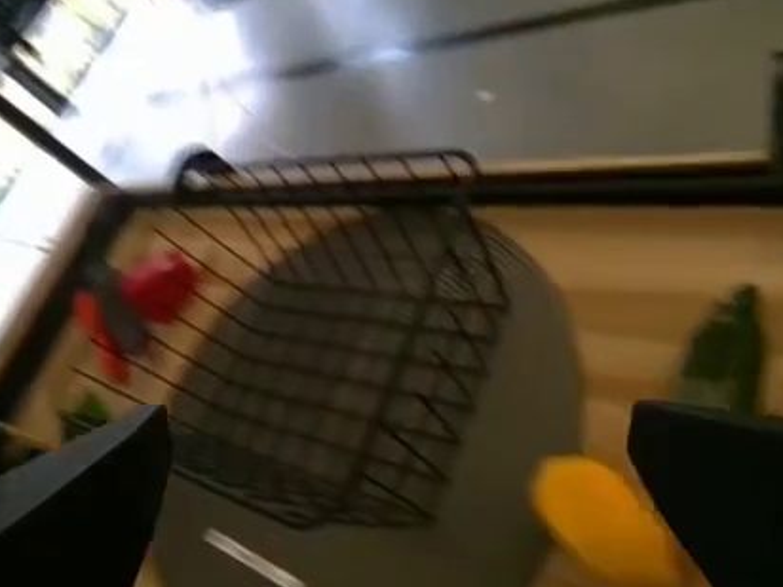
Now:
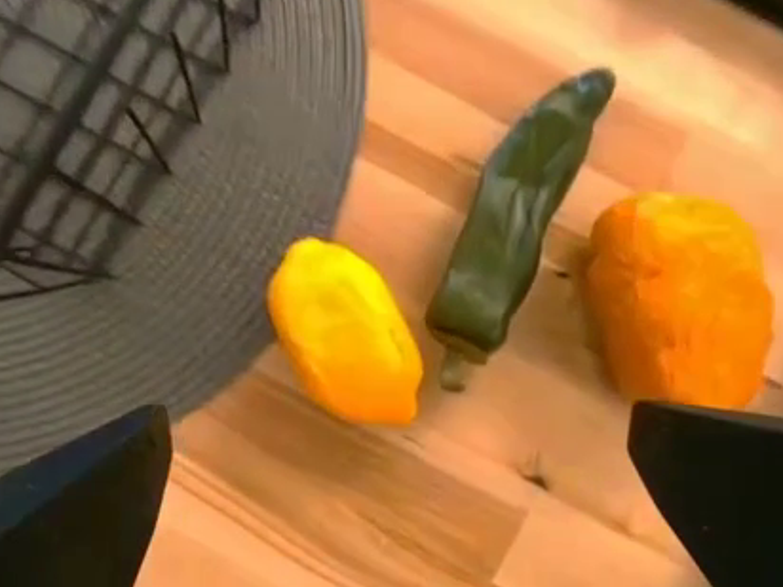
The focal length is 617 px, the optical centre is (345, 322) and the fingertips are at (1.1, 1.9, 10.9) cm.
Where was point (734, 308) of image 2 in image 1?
out of view
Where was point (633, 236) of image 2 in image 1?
out of view
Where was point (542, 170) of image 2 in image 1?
[723, 366]
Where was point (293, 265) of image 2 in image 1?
[545, 475]
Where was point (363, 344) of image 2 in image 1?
[607, 519]
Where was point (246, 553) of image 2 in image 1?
out of view
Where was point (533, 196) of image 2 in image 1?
[722, 386]
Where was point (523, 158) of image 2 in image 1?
[699, 362]
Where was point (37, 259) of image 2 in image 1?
[380, 504]
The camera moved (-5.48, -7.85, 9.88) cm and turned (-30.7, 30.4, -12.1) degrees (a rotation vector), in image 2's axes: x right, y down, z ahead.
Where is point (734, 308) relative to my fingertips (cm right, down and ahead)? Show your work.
In image 1: out of view, so can't triangulate
Depth ≈ 21.8 cm
Right of the camera ≈ 13.9 cm
Down from the camera ≈ -0.5 cm
Offset = (right, down, depth) - fingertips = (13.9, -0.5, 21.8) - (1.1, 1.9, 10.9) = (12.8, -2.4, 10.9) cm
Between the fingers? no
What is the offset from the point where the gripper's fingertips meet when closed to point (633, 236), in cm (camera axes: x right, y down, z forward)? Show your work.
In image 1: out of view, so can't triangulate
Depth ≈ 22.4 cm
Right of the camera = (x - centre x) * depth / focal length = (633 - 345) * 22.4 / 617 = 10.5 cm
Down from the camera = (y - centre y) * depth / focal length = (236 - 322) * 22.4 / 617 = -3.1 cm
Offset = (right, down, depth) - fingertips = (10.5, -3.1, 22.4) - (1.1, 1.9, 10.9) = (9.4, -5.0, 11.5) cm
Between the fingers? no
